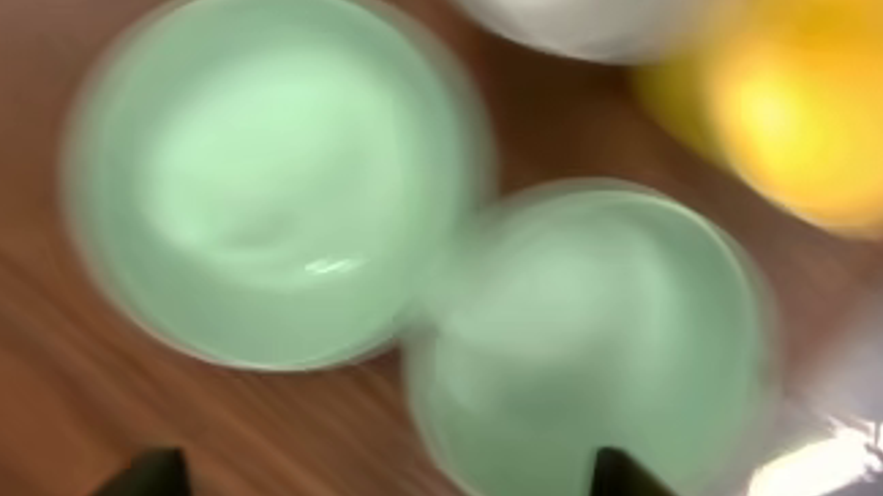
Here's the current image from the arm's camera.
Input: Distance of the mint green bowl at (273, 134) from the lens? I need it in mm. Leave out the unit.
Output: 311
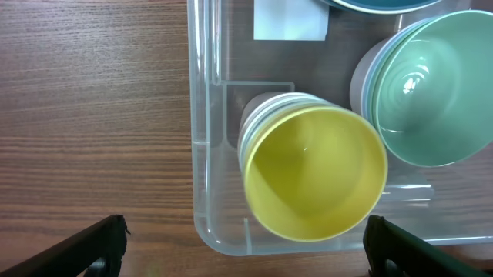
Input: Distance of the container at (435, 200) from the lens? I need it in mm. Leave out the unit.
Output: 314
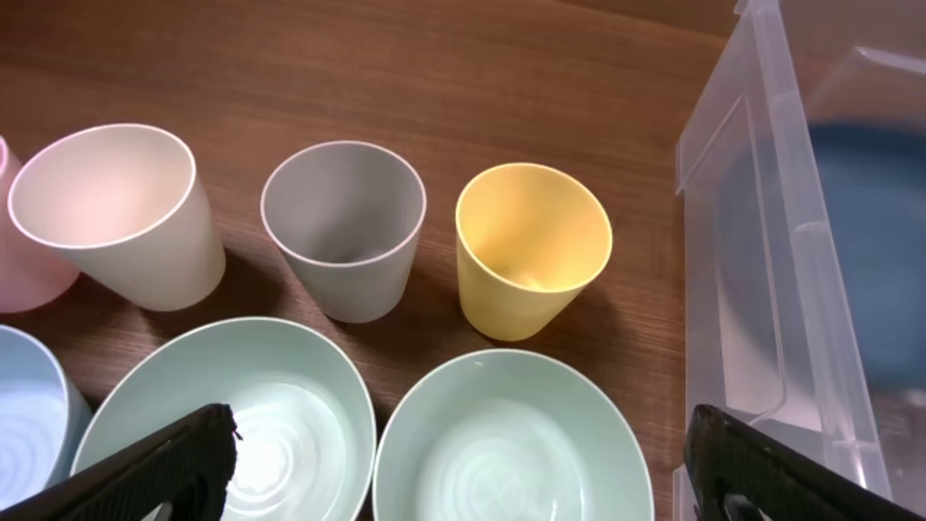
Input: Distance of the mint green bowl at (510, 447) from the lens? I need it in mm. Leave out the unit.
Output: 249
